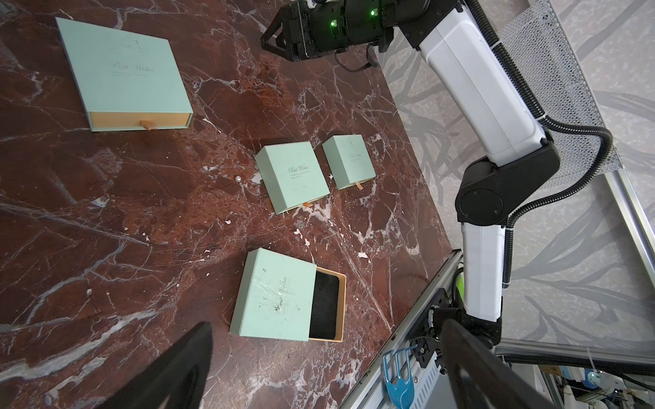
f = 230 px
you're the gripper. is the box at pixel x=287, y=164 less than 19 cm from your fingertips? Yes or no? No.
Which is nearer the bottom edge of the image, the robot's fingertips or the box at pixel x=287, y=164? The robot's fingertips.
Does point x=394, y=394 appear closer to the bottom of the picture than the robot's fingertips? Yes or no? Yes.
